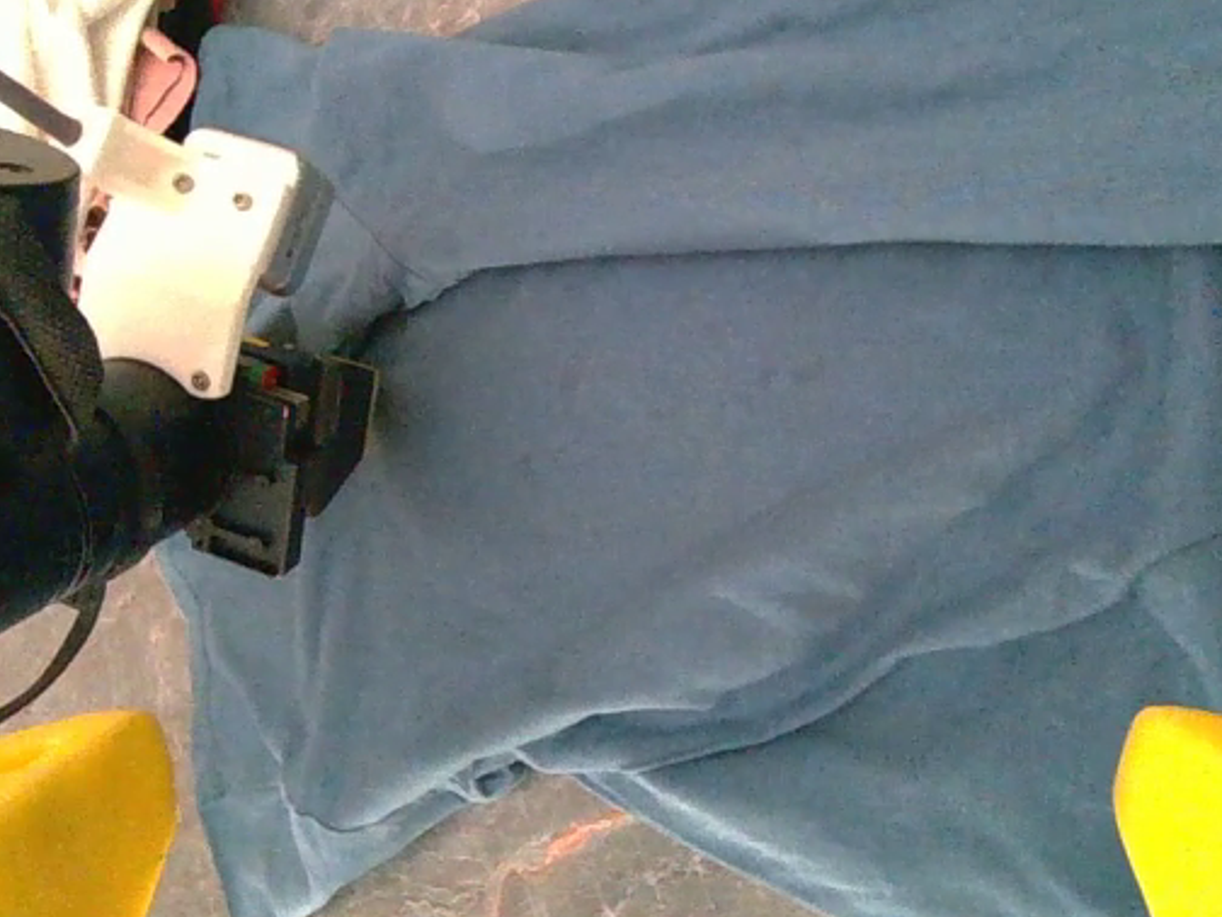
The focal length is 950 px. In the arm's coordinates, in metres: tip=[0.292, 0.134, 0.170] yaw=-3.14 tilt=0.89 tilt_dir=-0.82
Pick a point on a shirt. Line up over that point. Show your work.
Shirt: at (823, 428)
Spot straight below the gripper: (1089, 638)
Gap right in the picture ≈ -0.063 m
Gap up in the picture ≈ 0.051 m
Picture right, in the arm's axes = (cos(yaw), sin(yaw)) = (cos(-3.14), sin(-3.14)) = (-1.000, -0.002)
Picture up, in the arm's axes = (-sin(yaw), cos(yaw)) = (0.002, -1.000)
Move = gap right × picture right + gap up × picture up = -0.063 × (-1.000, -0.002) + 0.051 × (0.002, -1.000) = (0.063, -0.051) m
Target = tip + move = (0.292, 0.134) + (0.063, -0.051) = (0.355, 0.083) m
Distance to move = √(0.063² + (-0.051)²) = 0.081 m
Lined up already (within 0.02 m)? 0.081 ≥ 0.02, so no
